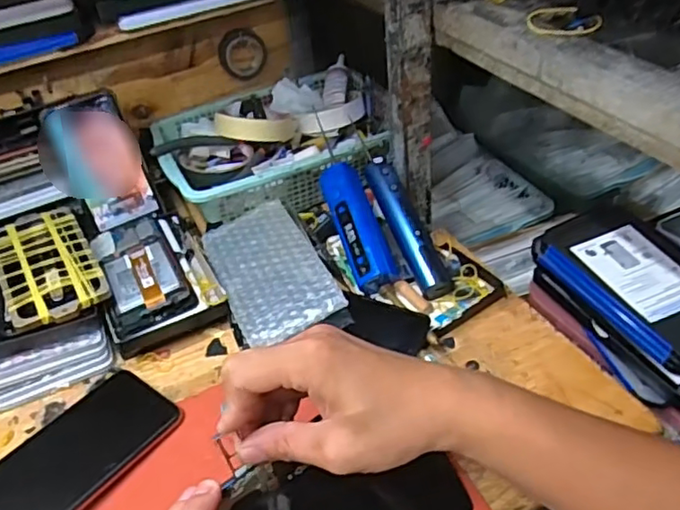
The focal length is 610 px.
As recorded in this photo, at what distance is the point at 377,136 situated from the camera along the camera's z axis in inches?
25.05

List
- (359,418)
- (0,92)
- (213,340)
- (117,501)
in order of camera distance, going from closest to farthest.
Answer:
(359,418) < (117,501) < (213,340) < (0,92)

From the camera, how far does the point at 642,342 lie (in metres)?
0.482

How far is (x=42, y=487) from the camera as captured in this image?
40.7 centimetres

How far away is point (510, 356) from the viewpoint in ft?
1.634

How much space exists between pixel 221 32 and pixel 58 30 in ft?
0.615

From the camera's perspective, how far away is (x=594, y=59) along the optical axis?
15.01 inches

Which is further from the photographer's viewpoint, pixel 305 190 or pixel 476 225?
pixel 476 225

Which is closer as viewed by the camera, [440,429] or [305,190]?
[440,429]

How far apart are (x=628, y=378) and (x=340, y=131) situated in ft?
1.319

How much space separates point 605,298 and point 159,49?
517mm

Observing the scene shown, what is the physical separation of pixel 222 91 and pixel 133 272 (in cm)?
26.8

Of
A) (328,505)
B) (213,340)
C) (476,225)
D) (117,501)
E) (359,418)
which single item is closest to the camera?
(359,418)

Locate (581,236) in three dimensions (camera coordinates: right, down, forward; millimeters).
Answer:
(221, -17, 560)

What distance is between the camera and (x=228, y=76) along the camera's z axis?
2.363 ft

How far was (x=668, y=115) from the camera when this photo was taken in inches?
13.41

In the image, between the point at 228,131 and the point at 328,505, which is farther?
the point at 328,505

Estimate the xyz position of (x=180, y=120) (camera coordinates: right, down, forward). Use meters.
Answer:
(-0.184, -0.155, 0.710)

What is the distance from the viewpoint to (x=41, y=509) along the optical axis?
1.318 ft

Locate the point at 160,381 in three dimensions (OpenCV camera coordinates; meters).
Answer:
(-0.151, 0.106, 0.515)

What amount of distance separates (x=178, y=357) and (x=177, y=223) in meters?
0.166

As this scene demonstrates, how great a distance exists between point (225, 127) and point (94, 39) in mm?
159

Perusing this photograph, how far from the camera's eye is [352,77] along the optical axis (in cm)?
74.9
